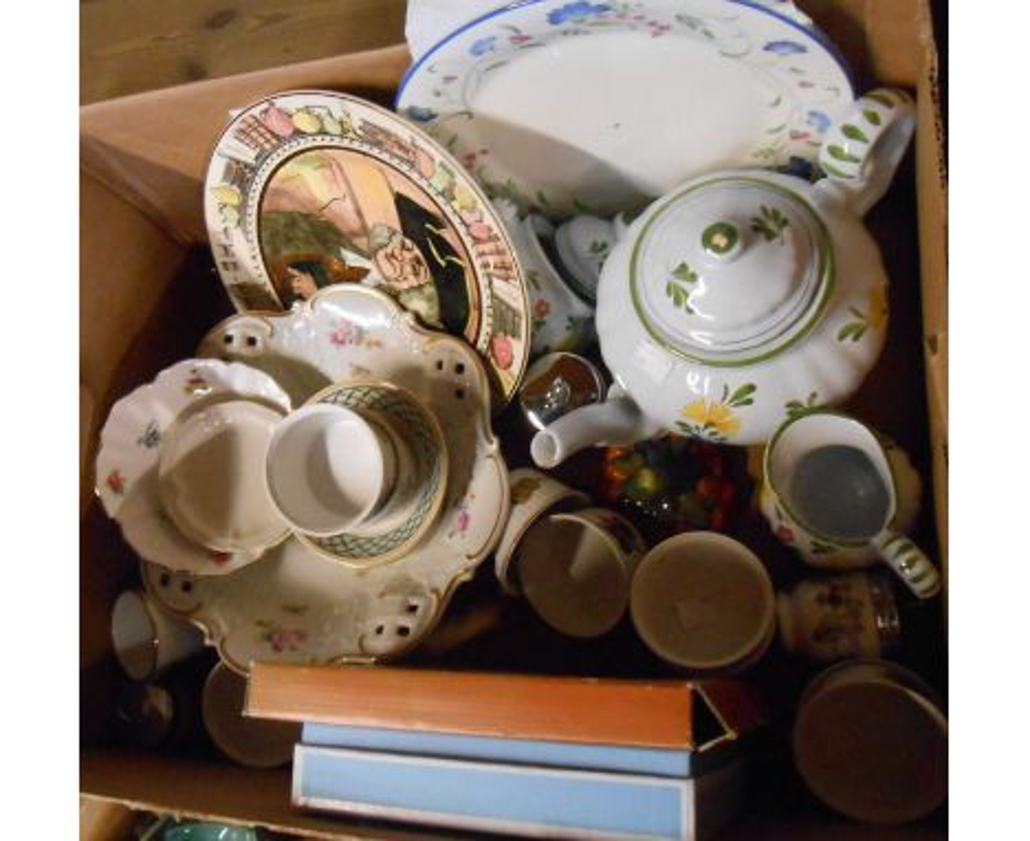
What's the actual width across the pot lid at (731,271)?
1: 0.092 m
2: 0.147 m
1
Next: overall length of the ceramic mug at (844,498).
1: 0.220 m
2: 0.117 m
2
the small cup at (872,743) broader than 0.05 m
1: Yes
2: No
1
In the real world, how long is the ceramic lidded pot at (744,298)?
1: 0.235 m
2: 0.405 m
1
